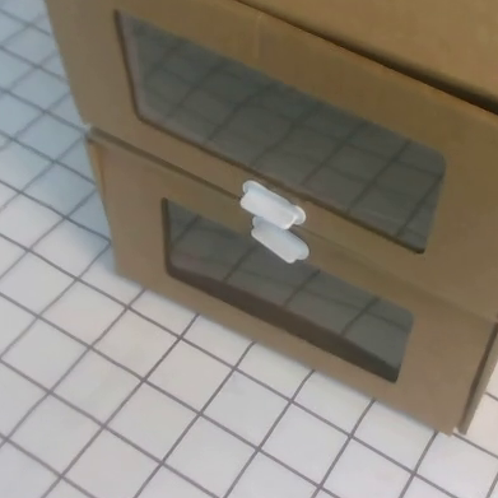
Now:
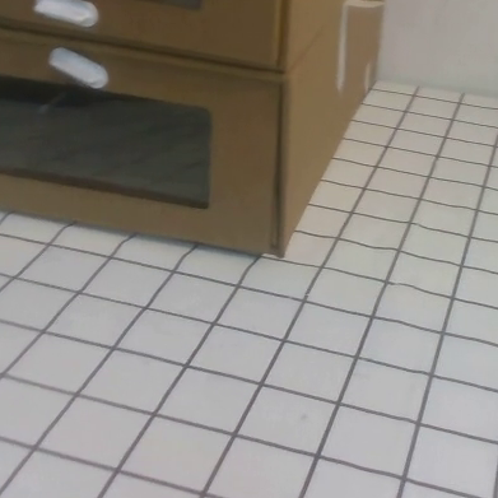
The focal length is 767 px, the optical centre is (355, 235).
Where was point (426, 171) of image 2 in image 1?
out of view
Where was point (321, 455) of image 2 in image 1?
out of view
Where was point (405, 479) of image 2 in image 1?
out of view
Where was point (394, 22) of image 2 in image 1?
out of view
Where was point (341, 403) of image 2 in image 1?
out of view
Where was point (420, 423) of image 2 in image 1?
out of view
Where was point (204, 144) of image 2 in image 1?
[402, 338]
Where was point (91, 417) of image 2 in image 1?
out of view
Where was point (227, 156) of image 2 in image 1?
[424, 355]
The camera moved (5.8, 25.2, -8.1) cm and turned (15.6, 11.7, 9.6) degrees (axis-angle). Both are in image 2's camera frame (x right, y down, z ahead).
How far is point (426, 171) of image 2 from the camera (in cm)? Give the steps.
Same point in image 1: out of view, so can't triangulate
Estimated depth ~ 67.9 cm
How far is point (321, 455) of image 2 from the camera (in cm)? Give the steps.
Same point in image 1: out of view, so can't triangulate
Estimated depth ~ 41.8 cm
